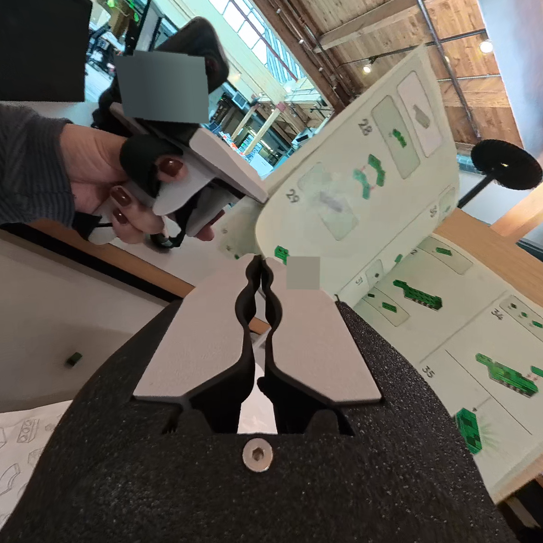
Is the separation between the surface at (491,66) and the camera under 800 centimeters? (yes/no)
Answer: yes
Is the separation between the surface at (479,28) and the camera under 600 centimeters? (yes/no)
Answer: yes
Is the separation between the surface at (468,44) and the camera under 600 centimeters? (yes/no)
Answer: yes
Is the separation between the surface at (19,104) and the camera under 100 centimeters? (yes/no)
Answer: yes
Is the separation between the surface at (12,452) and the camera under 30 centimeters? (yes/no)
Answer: yes
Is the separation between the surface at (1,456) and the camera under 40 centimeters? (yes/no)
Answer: yes
